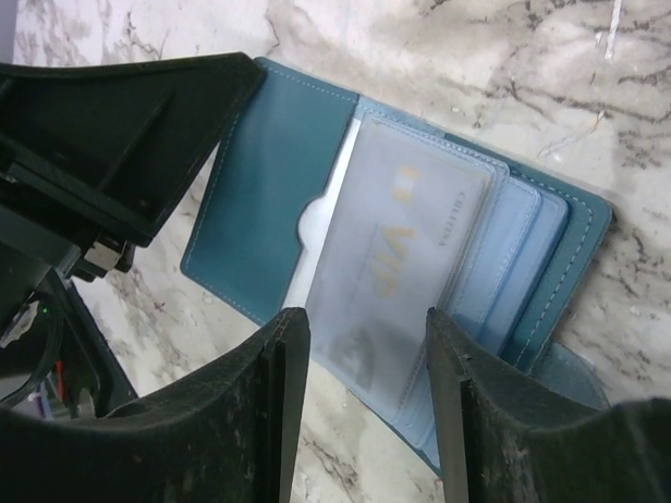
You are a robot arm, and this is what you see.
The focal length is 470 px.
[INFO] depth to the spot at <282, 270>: 208 millimeters
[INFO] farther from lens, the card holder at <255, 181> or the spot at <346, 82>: the card holder at <255, 181>
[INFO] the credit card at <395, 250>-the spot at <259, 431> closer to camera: the spot at <259, 431>
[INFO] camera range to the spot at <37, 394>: 484 millimeters
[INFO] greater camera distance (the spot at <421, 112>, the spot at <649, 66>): the spot at <421, 112>
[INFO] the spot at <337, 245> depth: 181 millimeters
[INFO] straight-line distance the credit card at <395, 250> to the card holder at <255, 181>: 81 millimeters
